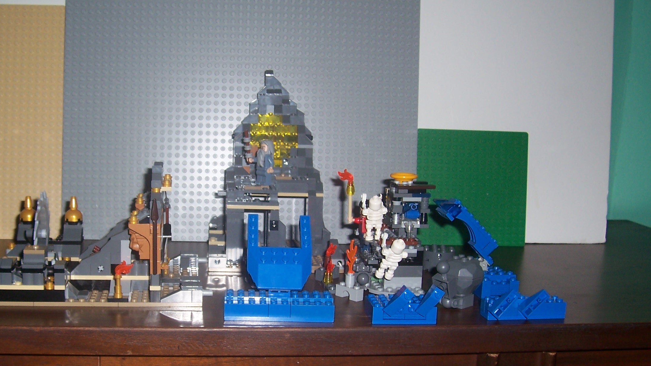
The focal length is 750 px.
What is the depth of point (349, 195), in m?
0.656
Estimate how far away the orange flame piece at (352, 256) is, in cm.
61.0
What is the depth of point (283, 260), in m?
0.560
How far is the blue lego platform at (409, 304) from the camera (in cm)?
56.6
